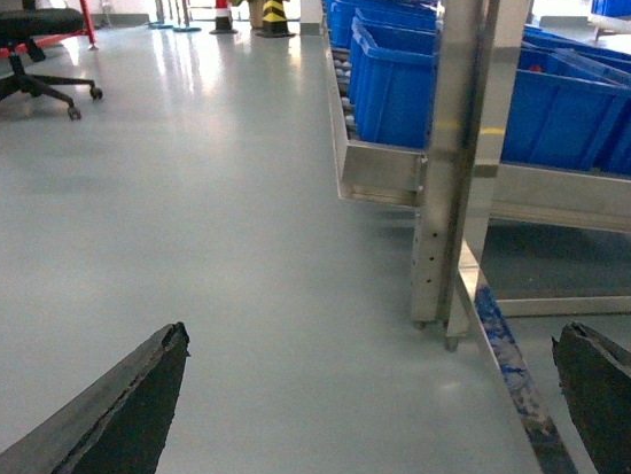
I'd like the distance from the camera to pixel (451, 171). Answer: I'd estimate 0.723 metres.
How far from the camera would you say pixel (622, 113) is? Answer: Estimated at 0.814 metres.
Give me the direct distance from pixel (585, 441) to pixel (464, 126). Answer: Estimated: 0.654 metres.
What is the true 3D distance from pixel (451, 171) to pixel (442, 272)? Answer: Looks like 0.201 metres.
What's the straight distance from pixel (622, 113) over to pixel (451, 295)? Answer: About 0.459 metres, straight-line.
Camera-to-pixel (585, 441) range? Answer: Estimated at 0.090 metres.
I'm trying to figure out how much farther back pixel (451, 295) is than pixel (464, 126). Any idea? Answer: My estimate is 0.130 metres.
